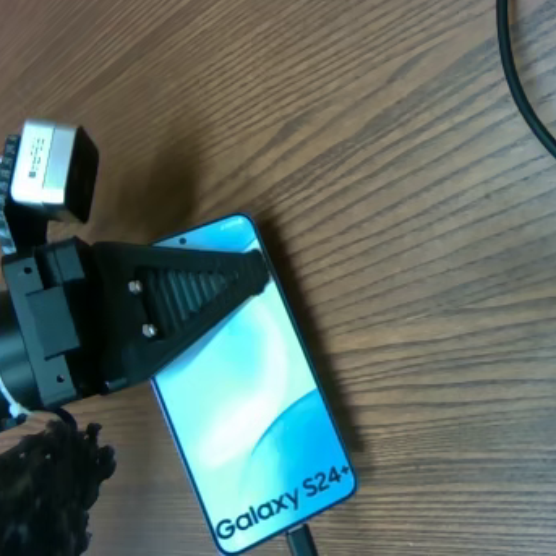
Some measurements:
Looking at the image, how far left or right of the fingertips is the phone at (252, 425)? -> Estimate: 5.0cm left.
Work out how far the phone at (252, 425) is from the camera's viewpoint. -> 26.1cm from the camera.
